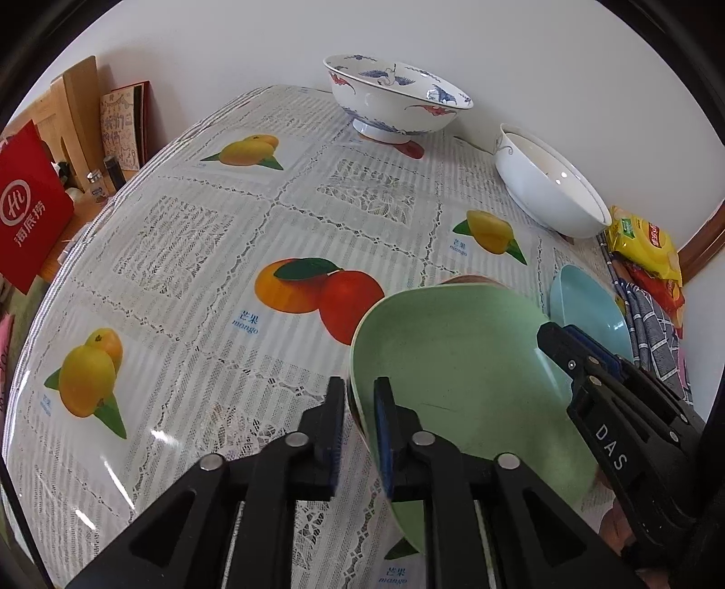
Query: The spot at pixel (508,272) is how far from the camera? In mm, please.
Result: 224 mm, roughly.
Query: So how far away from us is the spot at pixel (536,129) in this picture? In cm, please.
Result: Roughly 30.2 cm from the viewpoint.
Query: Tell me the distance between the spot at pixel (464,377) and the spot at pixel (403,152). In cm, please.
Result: About 25.9 cm.
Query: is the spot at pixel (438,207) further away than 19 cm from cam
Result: Yep.
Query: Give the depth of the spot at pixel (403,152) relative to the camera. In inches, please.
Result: Its depth is about 11.0 in.
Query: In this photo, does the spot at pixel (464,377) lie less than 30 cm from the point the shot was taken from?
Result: Yep.
